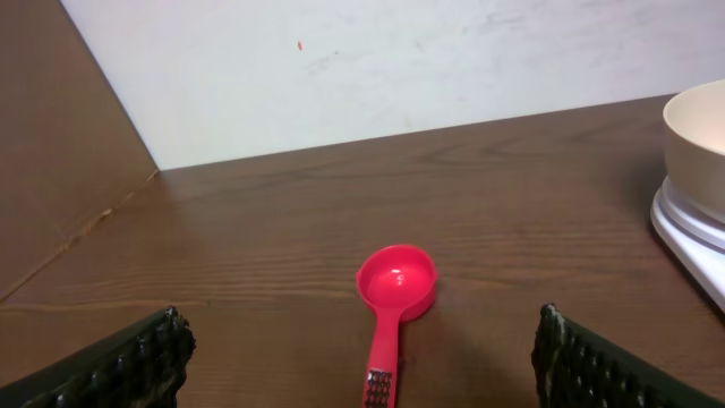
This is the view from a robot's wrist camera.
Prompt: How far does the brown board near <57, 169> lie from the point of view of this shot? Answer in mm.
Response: roughly 533 mm

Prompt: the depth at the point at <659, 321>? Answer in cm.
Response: roughly 25.0 cm

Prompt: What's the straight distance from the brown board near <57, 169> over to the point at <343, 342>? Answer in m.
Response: roughly 0.522 m

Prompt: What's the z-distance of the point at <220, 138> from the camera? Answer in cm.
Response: roughly 66.8 cm

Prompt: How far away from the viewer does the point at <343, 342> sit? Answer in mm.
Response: roughly 291 mm

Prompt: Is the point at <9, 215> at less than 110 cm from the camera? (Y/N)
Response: Y

